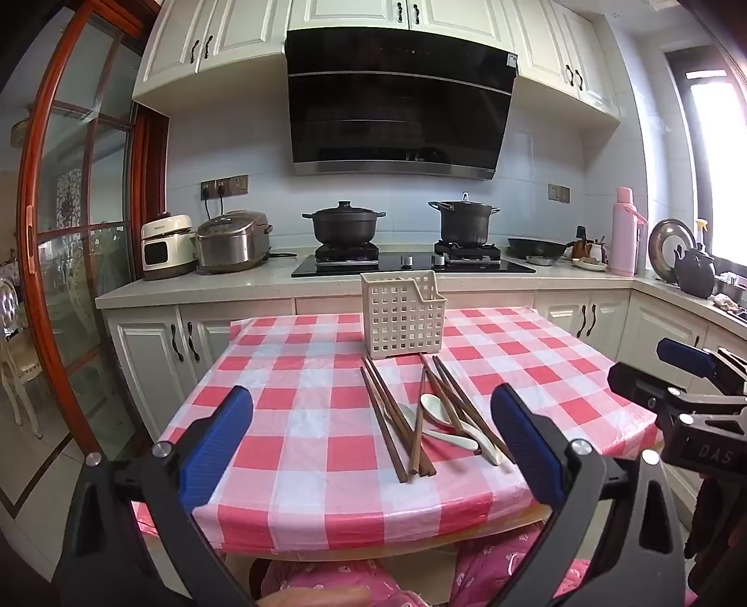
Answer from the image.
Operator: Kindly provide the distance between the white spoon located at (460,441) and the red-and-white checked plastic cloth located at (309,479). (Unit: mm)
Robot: A straight line from the white spoon located at (460,441) to the red-and-white checked plastic cloth located at (309,479) would be 177 mm long.
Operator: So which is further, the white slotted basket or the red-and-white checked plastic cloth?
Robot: From the camera's viewpoint, the farther of the white slotted basket and the red-and-white checked plastic cloth is the white slotted basket.
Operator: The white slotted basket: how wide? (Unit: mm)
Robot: The real-world width of the white slotted basket is close to 150 mm.
